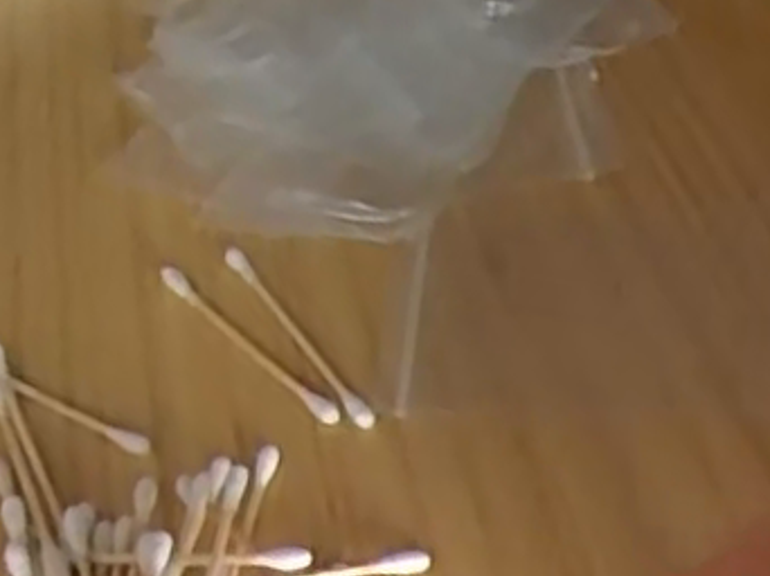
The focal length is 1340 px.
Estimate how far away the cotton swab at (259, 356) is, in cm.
34.5
